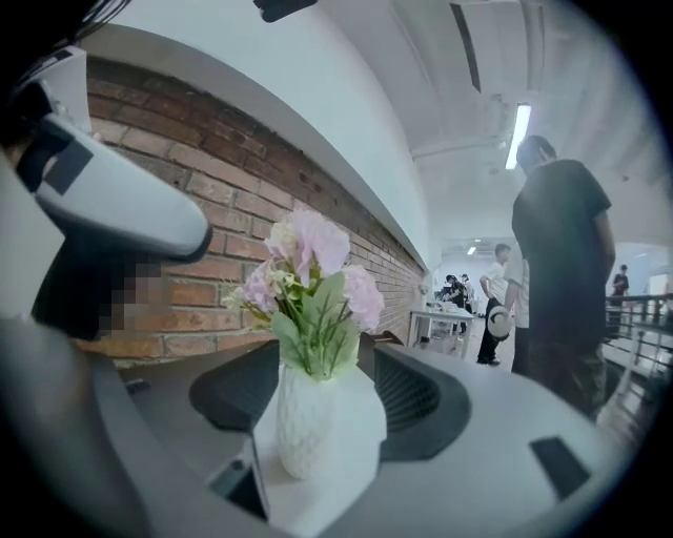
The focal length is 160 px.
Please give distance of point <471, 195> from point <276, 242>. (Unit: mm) 3568 mm
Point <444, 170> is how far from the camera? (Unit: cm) 202 cm
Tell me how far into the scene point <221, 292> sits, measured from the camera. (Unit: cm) 32 cm
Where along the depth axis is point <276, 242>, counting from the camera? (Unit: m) 0.11 m
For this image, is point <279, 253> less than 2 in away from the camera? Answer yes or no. no
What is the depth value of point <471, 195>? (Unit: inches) 85 in
